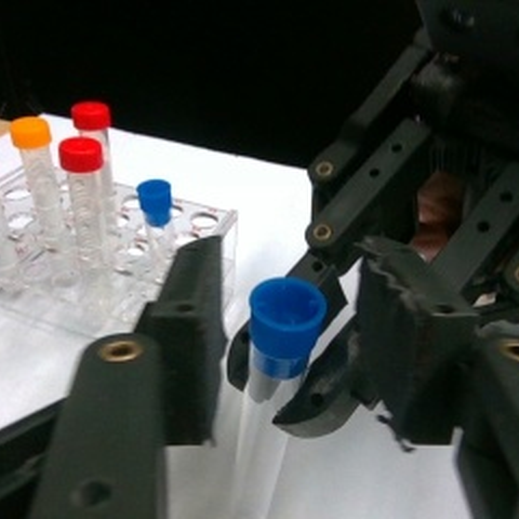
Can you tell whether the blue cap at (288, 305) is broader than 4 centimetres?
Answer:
No
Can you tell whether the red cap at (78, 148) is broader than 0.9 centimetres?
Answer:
Yes
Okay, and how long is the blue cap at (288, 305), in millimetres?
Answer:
Somewhere around 24 millimetres.
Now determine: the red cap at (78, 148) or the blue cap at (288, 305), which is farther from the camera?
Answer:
The red cap, it's more distant.
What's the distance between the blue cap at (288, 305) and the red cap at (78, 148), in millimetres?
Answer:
About 165 millimetres.
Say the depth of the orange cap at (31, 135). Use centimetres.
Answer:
I'd say 25.9 centimetres.
